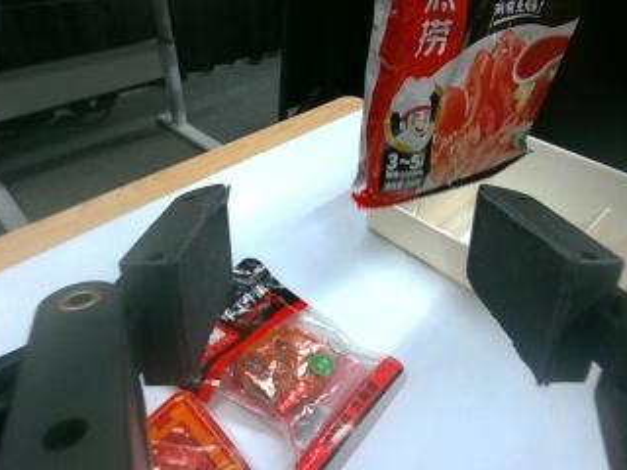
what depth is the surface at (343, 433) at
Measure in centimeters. Roughly 26.1 cm from the viewpoint.
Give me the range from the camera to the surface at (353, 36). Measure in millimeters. Approximately 1448 mm.
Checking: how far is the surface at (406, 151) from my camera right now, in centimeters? Roughly 24.2 cm.
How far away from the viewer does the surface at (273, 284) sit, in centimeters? 35.6 cm or so.
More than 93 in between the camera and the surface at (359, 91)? nope
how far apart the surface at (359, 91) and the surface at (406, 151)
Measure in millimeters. Around 1414 mm.
